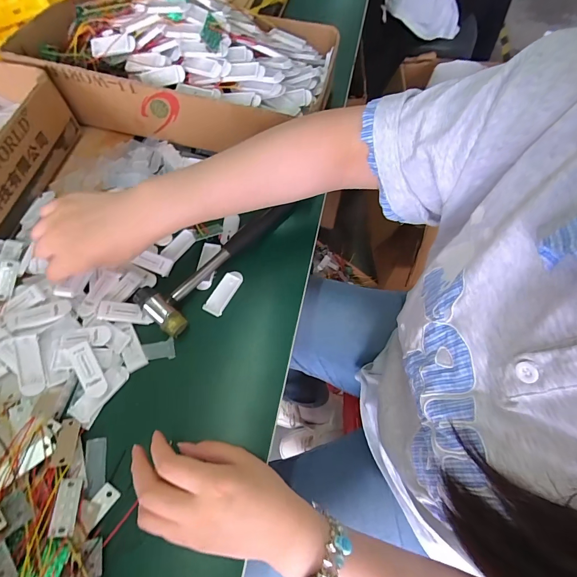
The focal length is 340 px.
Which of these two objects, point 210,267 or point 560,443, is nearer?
point 560,443

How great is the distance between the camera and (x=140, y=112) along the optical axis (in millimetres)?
450

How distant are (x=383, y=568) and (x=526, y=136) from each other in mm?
343

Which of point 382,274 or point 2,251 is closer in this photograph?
point 2,251

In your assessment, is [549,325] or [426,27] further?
[426,27]

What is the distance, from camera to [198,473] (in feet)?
0.840

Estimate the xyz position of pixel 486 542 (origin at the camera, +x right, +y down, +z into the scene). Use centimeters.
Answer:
(12.3, 15.8, 21.5)

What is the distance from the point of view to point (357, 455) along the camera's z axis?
0.509 metres

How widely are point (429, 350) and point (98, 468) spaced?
307mm

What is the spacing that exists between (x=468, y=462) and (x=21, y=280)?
451mm

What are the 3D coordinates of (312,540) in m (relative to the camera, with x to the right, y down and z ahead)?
(0.018, 0.190, 0.260)

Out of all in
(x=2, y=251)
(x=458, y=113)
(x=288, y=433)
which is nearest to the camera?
(x=458, y=113)

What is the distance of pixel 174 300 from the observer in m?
0.365

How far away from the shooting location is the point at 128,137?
1.608ft

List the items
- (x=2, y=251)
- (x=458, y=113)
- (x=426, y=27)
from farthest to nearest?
(x=426, y=27) > (x=2, y=251) > (x=458, y=113)

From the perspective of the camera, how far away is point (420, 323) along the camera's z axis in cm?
30.5

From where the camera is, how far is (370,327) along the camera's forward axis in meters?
0.529

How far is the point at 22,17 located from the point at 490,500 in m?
0.889

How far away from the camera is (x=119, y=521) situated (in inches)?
11.45

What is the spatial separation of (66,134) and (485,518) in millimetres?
600

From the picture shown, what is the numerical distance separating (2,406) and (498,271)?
42.9 cm

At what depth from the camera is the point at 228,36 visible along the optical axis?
42.5 cm

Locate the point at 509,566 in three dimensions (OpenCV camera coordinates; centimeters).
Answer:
(12.7, 16.0, 19.8)
